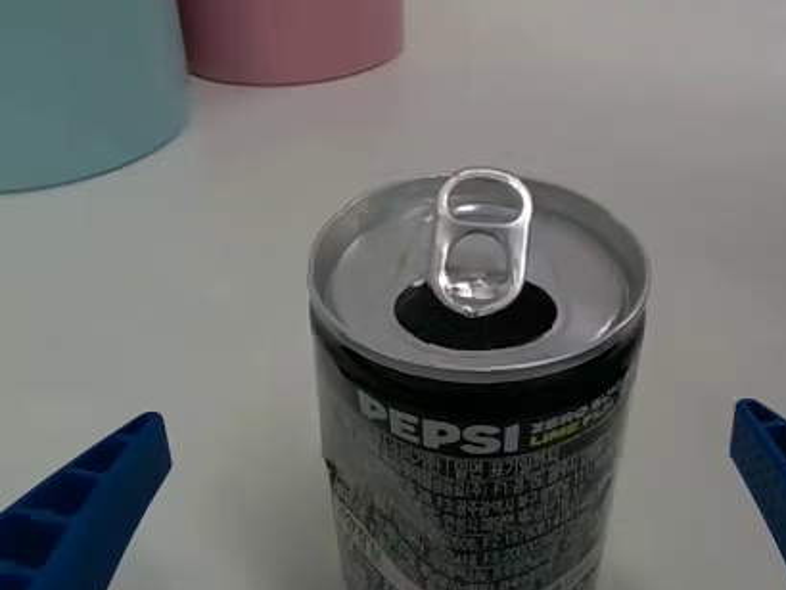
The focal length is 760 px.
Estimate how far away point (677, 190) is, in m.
0.342
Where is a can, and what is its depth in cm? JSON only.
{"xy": [474, 380], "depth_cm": 9.7}
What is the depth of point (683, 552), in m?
0.184
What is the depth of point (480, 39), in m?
0.520
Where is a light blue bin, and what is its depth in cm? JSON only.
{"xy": [91, 52], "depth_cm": 33.4}
